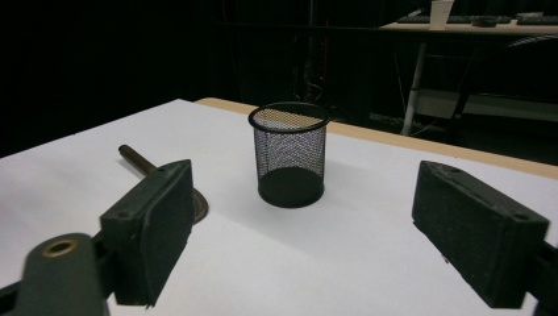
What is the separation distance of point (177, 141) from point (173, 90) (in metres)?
1.193

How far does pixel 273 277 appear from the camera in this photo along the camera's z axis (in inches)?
9.91

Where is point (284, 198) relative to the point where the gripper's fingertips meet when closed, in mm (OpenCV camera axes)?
(-1, 40, 214)

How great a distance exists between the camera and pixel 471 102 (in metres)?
1.404

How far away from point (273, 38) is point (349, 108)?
2.449 ft

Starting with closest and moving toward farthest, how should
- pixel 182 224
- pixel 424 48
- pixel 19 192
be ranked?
pixel 182 224, pixel 19 192, pixel 424 48

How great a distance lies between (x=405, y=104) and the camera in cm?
192.3

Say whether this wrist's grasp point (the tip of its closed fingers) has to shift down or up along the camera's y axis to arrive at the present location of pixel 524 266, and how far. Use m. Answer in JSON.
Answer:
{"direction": "down", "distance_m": 0.018}

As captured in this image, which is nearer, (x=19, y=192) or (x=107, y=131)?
(x=19, y=192)

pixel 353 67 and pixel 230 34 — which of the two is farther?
pixel 353 67

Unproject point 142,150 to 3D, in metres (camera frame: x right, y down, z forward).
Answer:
(-0.223, -0.011, 0.469)

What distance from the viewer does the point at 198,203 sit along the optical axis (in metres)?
0.338

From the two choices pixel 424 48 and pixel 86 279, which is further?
pixel 424 48

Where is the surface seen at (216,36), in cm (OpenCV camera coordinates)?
(-32.2, -63.0, 148.4)

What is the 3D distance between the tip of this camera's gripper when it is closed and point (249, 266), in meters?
0.181

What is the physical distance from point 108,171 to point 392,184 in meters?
0.397

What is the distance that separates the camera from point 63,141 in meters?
0.505

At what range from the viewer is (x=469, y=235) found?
0.072m

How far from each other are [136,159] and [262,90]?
4.686ft

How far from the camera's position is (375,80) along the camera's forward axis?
2.024 meters

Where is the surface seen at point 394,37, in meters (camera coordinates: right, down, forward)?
(0.411, -0.425, 1.010)

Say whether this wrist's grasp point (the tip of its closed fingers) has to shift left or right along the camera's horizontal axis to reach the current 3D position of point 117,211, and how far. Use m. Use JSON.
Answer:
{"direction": "left", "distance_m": 0.045}

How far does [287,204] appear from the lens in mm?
331

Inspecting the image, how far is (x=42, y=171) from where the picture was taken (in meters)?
0.418

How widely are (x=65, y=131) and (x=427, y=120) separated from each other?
1976mm

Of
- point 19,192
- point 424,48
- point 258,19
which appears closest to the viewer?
point 19,192

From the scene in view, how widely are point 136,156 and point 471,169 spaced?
470 mm
